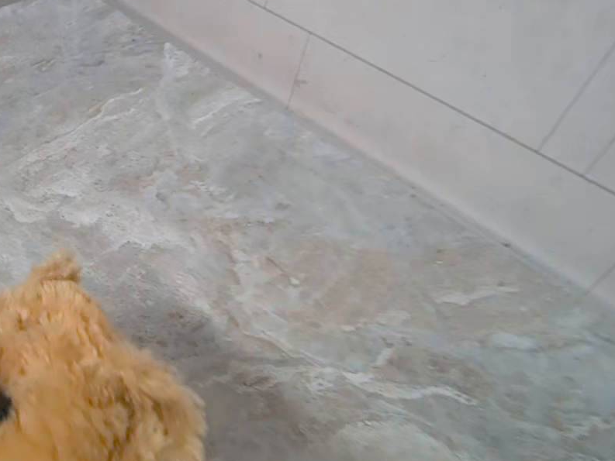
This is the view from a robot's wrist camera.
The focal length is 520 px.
The camera is separated from point (425, 37) by 51.9 centimeters.
In this image, the depth of point (277, 146) is roughly 55.4 centimeters.
The actual distance between point (425, 37) and point (578, 357) is close to 27.7 centimeters.
Of point (596, 381) and point (389, 439), the one with the larger depth is point (596, 381).
